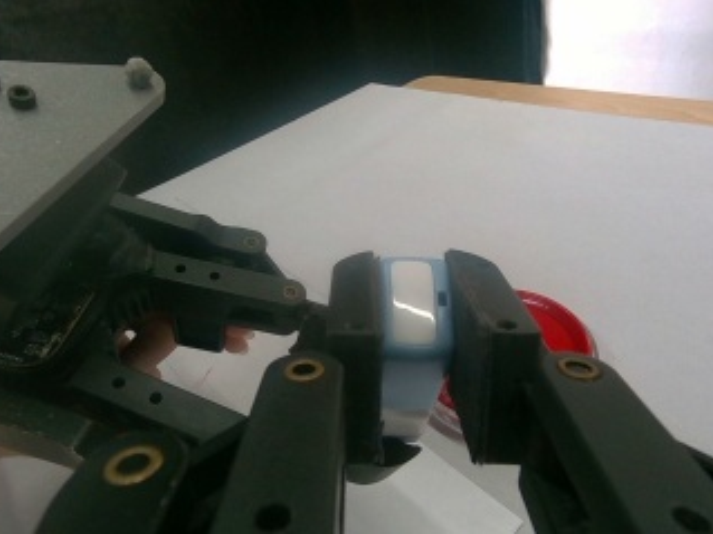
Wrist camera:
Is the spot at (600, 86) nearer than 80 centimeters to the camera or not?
no
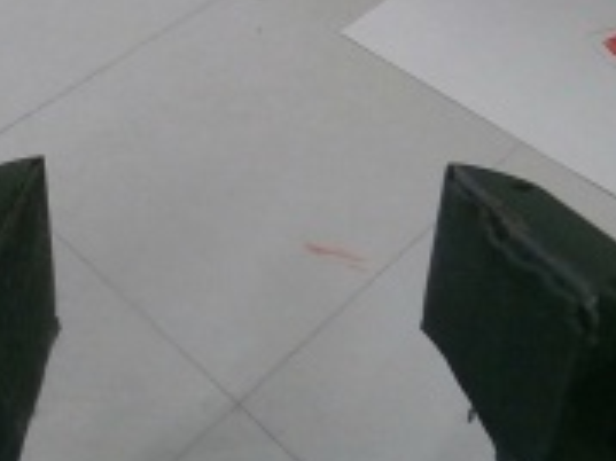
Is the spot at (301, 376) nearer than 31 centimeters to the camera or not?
yes
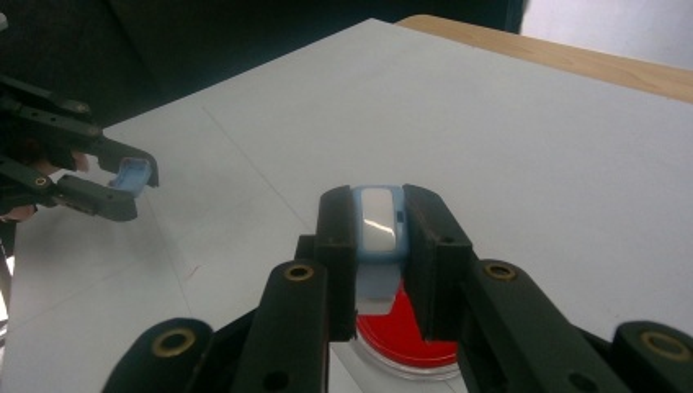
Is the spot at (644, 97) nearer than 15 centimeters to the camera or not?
no
